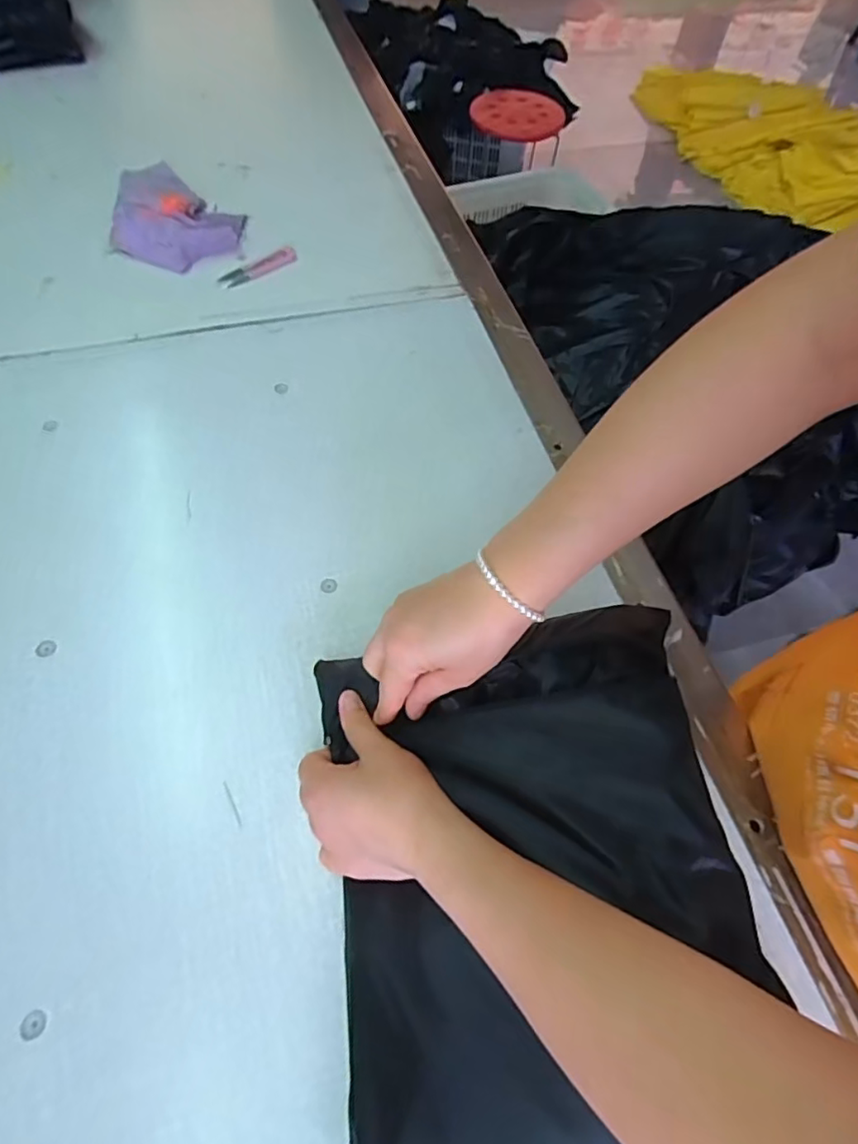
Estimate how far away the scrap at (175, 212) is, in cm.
73.4
